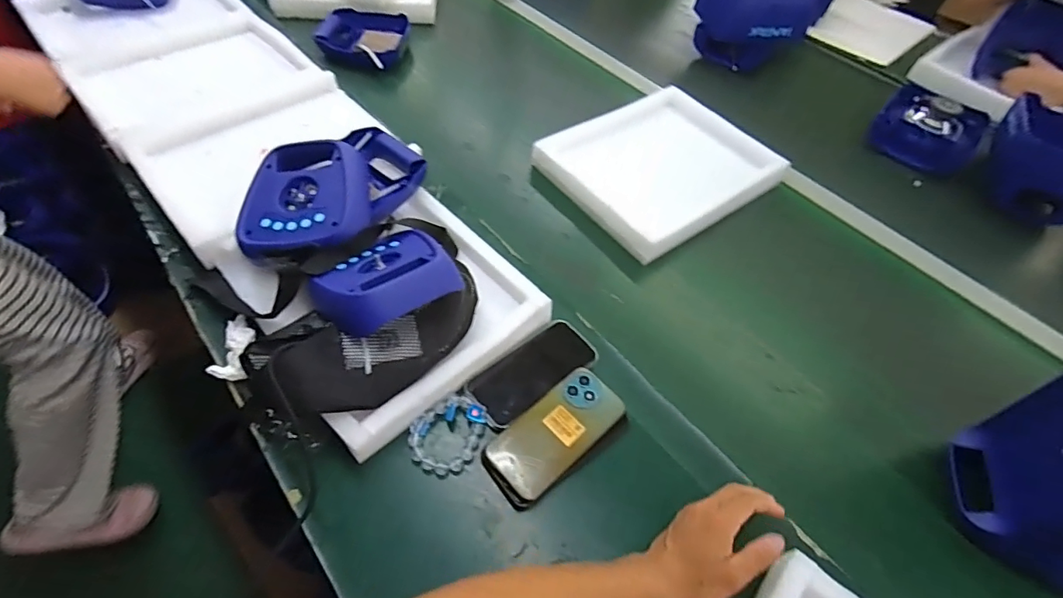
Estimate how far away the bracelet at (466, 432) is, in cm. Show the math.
Edges: (419, 467), (482, 405)
True size ≈ 9.7 cm
Size in pixels = √((482 − 419)² + (467 − 405)²) = 88 px
Focal length ≈ 490 px
Depth = focal length × true size / size in pixels = 490 × 9.7 / 88 = 54.0 cm
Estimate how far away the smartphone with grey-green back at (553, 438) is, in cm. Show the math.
Edges: (499, 485), (607, 386)
True size ≈ 16.3 cm
Size in pixels = √((607 − 499)² + (485 − 386)²) = 147 px
Depth = focal length × true size / size in pixels = 490 × 16.3 / 147 = 54.3 cm
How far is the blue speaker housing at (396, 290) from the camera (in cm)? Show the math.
Edges: (321, 316), (449, 254)
True size ≈ 16.6 cm
Size in pixels = √((449 − 321)² + (316 − 254)²) = 142 px
Depth = focal length × true size / size in pixels = 490 × 16.6 / 142 = 57.3 cm
